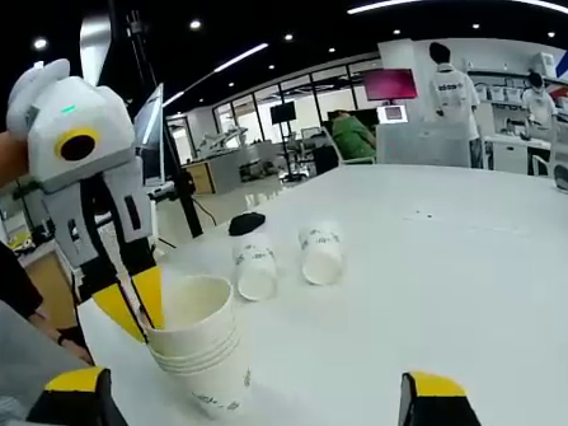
Please check if the white paper cup @ (254, 258)'s width goes beyond 20 mm.
Answer:
yes
How long is the white paper cup @ (254, 258) in actual size?
Answer:
101 mm
What's the depth to the white paper cup @ (254, 258)?
Answer:
368 mm
